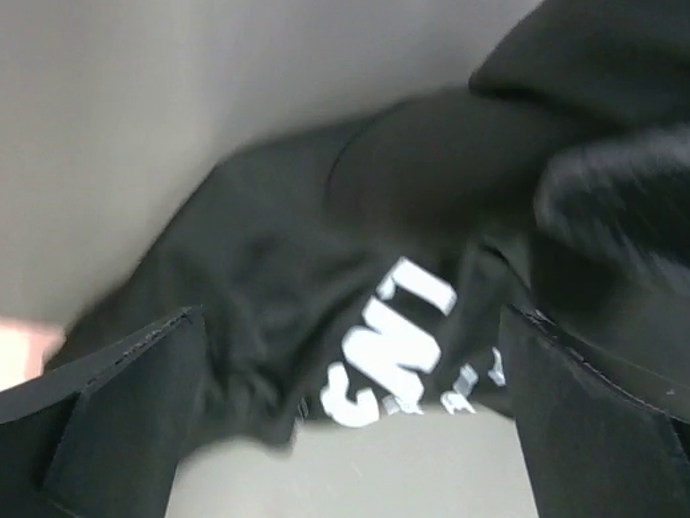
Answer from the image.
Q: Tell me if pixel (x=270, y=162) is beyond 0.11 m from the camera. (Y/N)
A: Y
Q: Need depth of pixel (x=350, y=482) from the camera.
A: 0.339 m
Q: Measure pixel (x=286, y=287) to pixel (x=168, y=76), straight line.
A: 0.123 m
Q: Give the depth of pixel (x=520, y=9) relative to the camera.
A: 0.250 m
Q: Range to pixel (x=168, y=76)?
A: 0.257 m
Q: how far is pixel (x=105, y=260) from pixel (x=350, y=482) in real life
A: 0.206 m
